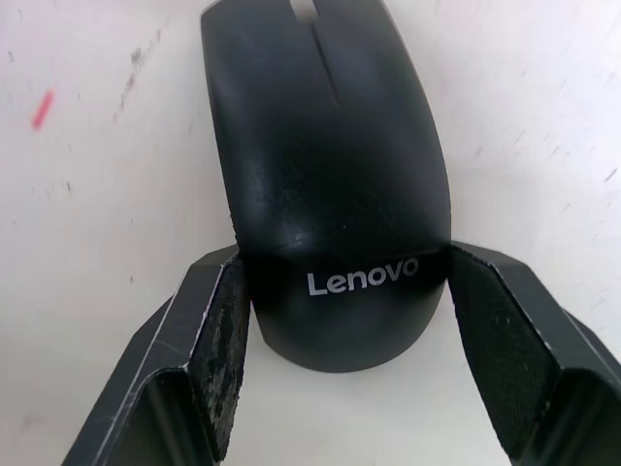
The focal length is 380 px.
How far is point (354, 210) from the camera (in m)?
0.08
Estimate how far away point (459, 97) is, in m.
0.11
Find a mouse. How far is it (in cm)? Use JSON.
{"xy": [333, 165], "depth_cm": 8.4}
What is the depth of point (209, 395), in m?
0.06
